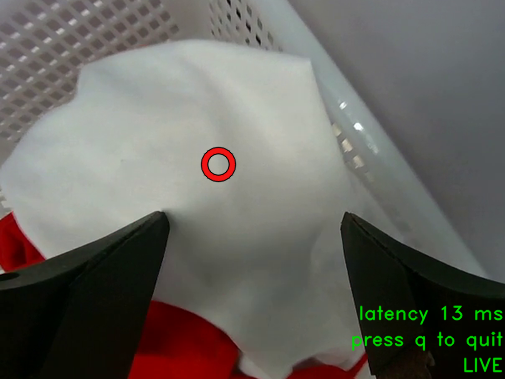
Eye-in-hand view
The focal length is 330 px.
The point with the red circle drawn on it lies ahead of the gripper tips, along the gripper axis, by 2.2 centimetres.
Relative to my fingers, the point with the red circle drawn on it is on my left.
